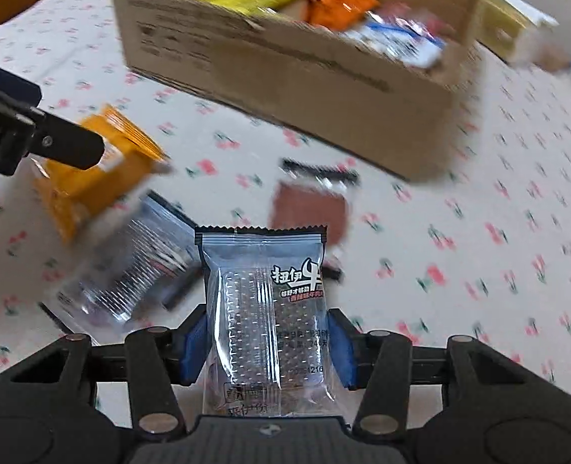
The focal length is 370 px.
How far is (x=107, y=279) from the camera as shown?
0.555 feet

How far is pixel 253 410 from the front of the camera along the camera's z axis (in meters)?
0.120

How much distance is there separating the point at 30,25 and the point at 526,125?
1.884 feet

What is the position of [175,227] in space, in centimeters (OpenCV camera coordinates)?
(-5.8, -0.2, 19.0)

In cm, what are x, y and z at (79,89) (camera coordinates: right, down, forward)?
(-17.4, -12.1, 26.6)

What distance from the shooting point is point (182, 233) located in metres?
0.189

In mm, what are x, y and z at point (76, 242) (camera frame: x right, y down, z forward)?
(-120, 6, 191)

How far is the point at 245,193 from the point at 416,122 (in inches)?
4.22

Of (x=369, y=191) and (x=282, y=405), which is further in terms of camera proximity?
(x=369, y=191)

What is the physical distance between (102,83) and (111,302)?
0.204 metres

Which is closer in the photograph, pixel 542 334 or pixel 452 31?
pixel 542 334

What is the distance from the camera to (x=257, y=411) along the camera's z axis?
12.0 centimetres

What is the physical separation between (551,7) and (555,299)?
1.189 metres

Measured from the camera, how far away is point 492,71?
1.116 feet

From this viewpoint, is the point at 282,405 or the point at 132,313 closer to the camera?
the point at 282,405

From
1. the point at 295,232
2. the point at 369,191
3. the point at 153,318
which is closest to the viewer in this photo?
the point at 295,232

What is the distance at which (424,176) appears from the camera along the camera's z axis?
9.46 inches

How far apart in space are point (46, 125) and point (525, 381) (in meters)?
0.169

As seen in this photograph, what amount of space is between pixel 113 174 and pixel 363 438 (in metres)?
0.189

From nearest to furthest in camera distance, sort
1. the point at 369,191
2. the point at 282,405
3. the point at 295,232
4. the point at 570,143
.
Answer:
the point at 282,405 < the point at 295,232 < the point at 369,191 < the point at 570,143

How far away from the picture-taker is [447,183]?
239mm

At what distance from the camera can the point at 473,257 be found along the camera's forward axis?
0.209 m

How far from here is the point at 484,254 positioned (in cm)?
21.1
